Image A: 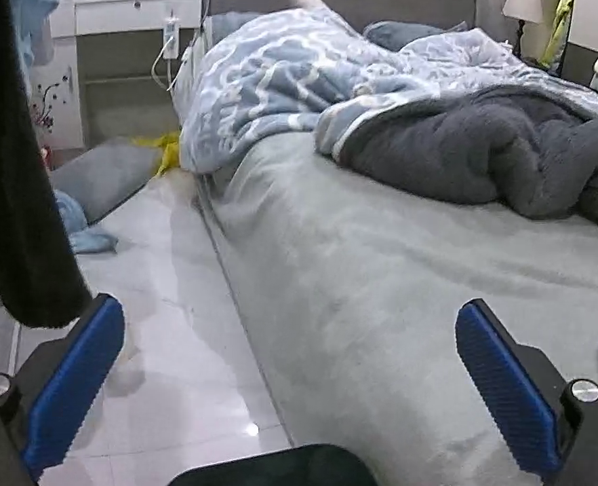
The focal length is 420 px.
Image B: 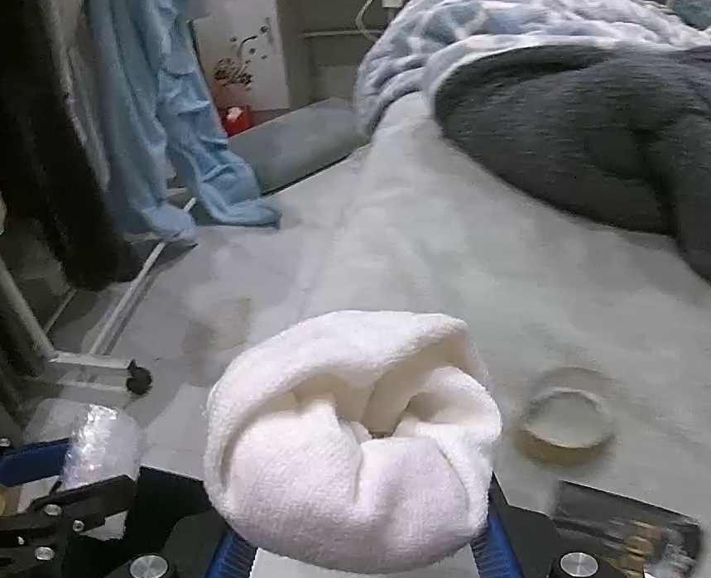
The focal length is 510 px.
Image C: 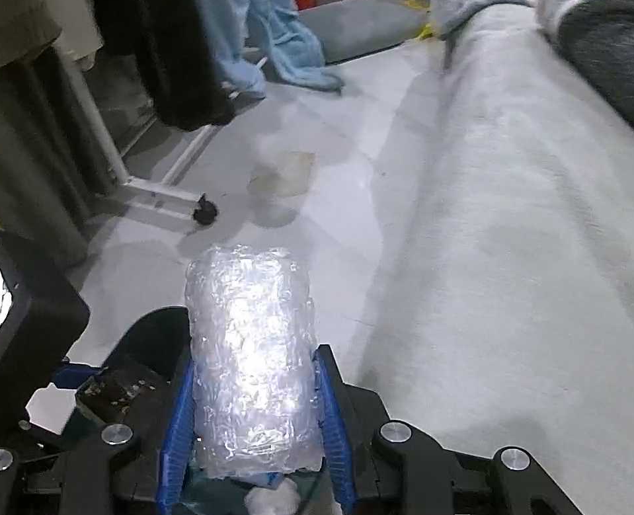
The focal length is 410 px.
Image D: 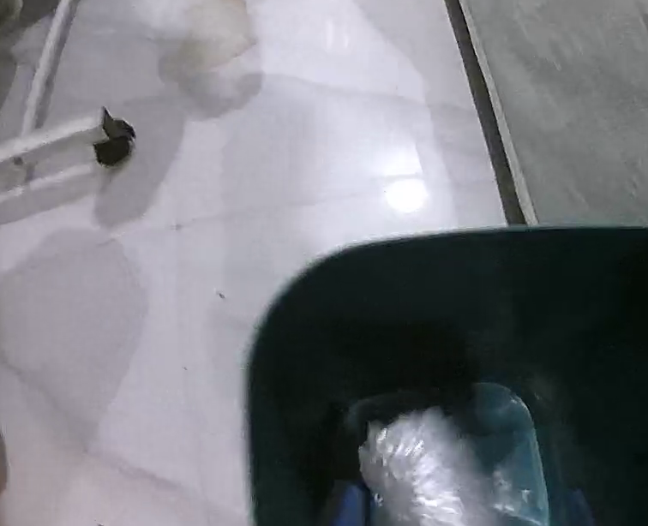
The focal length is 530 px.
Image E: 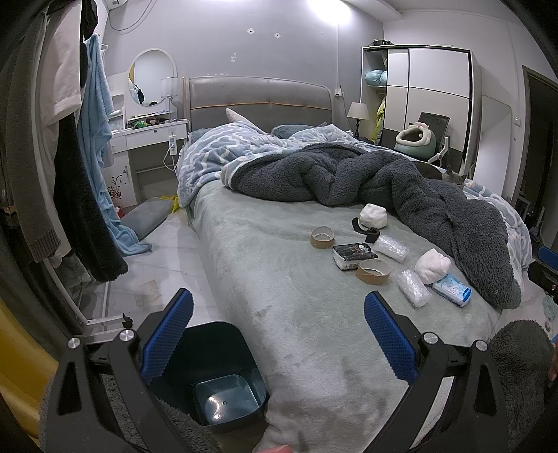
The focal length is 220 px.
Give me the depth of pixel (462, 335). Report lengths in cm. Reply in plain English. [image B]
Close to 11.2 cm.

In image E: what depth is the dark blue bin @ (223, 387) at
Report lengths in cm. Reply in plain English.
It's 49.1 cm away.

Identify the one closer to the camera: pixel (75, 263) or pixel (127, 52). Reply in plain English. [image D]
That would be pixel (75, 263).

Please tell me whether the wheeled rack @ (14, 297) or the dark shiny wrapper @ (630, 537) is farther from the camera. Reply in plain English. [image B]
The wheeled rack.

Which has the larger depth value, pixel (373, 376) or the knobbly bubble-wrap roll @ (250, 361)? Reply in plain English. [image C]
Pixel (373, 376) is deeper.

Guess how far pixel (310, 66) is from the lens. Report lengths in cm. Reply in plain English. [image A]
I'd say 78.0 cm.

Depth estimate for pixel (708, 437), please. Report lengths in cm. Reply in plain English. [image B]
Around 20.8 cm.

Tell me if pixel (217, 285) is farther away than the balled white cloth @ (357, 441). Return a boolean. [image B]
True

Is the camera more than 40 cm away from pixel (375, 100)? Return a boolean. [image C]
True

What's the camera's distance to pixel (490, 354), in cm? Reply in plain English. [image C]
Pixel (490, 354) sits about 18.0 cm away.

